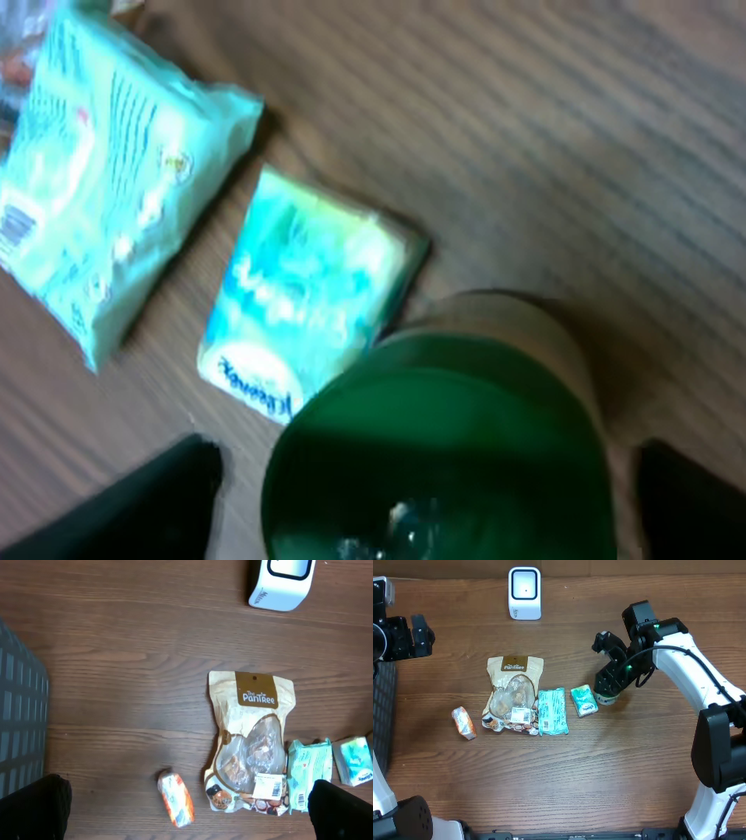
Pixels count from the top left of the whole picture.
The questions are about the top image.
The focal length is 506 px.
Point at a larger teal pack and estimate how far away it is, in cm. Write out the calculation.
Pixel: (94, 172)
Opposite edges: (15, 132), (184, 240)
Size in pixels = √((184 − 15)² + (240 − 132)²) = 201 px
True size ≈ 7.1 cm
Depth = focal length × true size ÷ size in pixels = 506 × 7.1 ÷ 201 = 17.9 cm
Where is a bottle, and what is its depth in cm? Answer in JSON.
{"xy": [441, 421], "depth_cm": 8.5}
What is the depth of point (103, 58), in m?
0.15
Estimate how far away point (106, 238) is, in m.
0.17
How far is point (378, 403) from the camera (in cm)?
8.6
